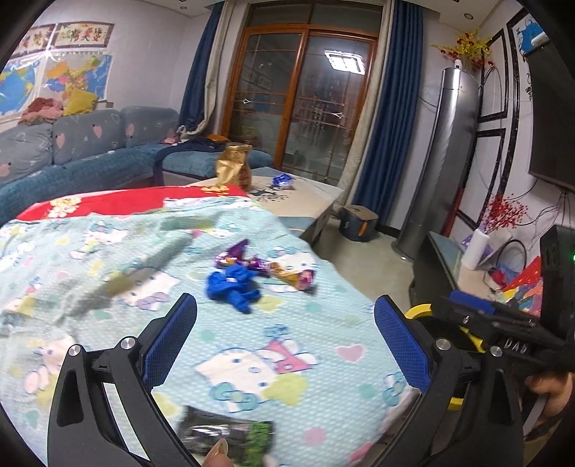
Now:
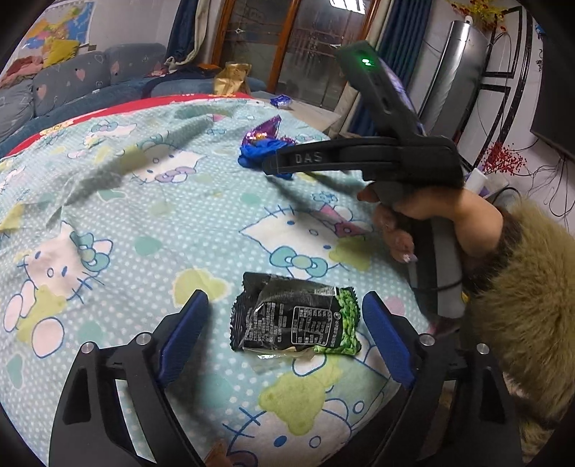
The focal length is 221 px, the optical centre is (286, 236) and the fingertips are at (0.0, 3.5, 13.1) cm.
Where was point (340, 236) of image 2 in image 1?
[279, 372]
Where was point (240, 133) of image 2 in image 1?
[215, 252]
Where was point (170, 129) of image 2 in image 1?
[151, 252]
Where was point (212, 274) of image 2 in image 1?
[168, 398]
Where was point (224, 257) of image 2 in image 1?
[178, 386]
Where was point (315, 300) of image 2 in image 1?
[231, 432]
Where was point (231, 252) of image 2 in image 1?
[184, 384]
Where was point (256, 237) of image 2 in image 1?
[205, 373]
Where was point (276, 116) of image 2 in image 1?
[245, 240]
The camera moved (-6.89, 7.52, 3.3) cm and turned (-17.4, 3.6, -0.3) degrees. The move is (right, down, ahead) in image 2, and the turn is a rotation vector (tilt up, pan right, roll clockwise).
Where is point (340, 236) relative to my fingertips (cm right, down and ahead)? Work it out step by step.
Same point in image 1: (279, 372)
Lens distortion: large, but it has little effect on this depth
Without the rotation = (279, 372) rotated by (17.4, -3.6, 0.3) degrees = (266, 292)
Parallax in x = 266 − 340 = -74 px
Pixels from centre = 266 − 286 = -20 px
Depth = (focal length × move right − pixels from centre × move ahead) / parallax = (221 × (-6.89) − (-20) × 3.3) / (-74) = (-1522.69 − (-66)) / (-74) = -1456.69 / (-74) = 19.7 cm
Right of the camera = (x − centre x) × depth / focal length = (340 − 286) × 19.7 / 221 = 4.8 cm
Down from the camera = (y − centre y) × depth / focal length = (236 − 236) × 19.7 / 221 = 0.0 cm
From the fingertips = (right, down, depth) − fingertips = (4.8, 0.0, 19.7) − (0.0, 3.5, 13.1) = (4.8, -3.5, 6.6) cm
Between the fingers? no
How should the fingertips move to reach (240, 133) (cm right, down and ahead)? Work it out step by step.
Same point in image 1: (215, 252)
Lens distortion: too large to triangulate
Depth ≈ 29.9 cm
Right of the camera ≈ -6.8 cm
Down from the camera ≈ -15.3 cm
From the fingertips = (right, down, depth) − fingertips = (-6.8, -15.3, 29.9) − (0.0, 3.5, 13.1) = (-6.8, -18.8, 16.8) cm
Between the fingers? no
